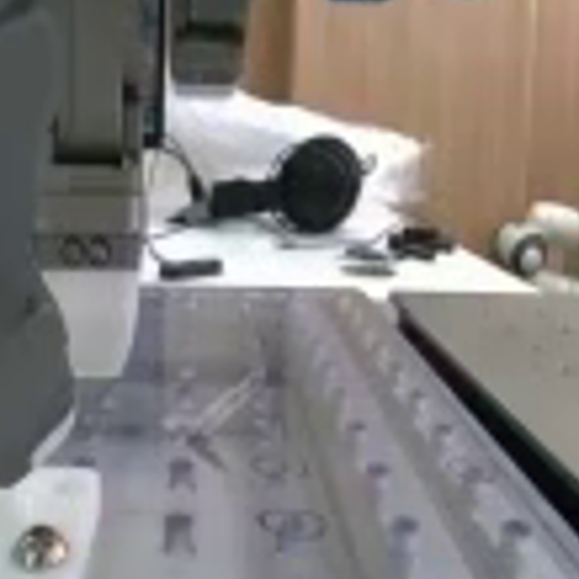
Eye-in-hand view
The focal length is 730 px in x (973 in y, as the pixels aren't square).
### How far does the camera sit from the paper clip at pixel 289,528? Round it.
17 cm.

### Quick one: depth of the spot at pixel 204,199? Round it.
105 cm.

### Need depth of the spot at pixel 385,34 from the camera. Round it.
254 cm.

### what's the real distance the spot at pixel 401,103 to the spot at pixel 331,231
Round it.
170 cm.

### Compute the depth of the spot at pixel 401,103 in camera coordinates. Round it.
259 cm.

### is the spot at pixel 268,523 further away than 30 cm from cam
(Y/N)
N.

